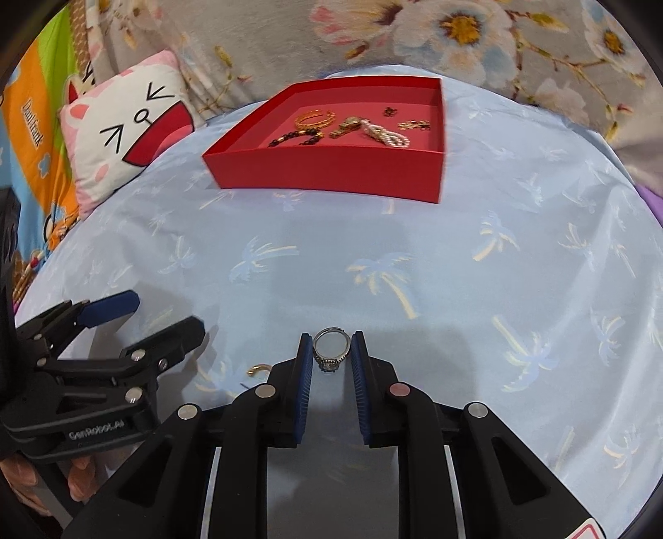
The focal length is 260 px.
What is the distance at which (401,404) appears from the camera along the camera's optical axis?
2.78 inches

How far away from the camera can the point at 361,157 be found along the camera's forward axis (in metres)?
0.180

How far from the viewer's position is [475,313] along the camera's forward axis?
0.424 feet

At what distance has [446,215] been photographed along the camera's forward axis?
18.3cm

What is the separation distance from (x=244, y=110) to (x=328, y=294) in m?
0.508

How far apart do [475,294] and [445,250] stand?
3.8cm

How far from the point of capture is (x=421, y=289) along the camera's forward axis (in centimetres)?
14.5

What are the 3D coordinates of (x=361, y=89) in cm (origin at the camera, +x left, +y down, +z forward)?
(-4.5, -29.3, 31.8)

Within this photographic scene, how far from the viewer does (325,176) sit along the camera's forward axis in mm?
209

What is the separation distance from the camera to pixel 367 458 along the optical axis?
92mm

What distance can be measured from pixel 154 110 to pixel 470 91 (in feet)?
2.027

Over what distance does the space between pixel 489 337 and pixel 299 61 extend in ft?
1.799

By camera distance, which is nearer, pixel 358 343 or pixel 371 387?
pixel 371 387

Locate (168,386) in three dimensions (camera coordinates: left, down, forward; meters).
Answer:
(0.101, 0.066, 0.123)

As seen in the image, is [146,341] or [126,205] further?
[126,205]

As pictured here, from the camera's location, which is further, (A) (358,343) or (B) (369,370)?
(A) (358,343)

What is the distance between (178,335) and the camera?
112 mm

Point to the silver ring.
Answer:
(330, 347)
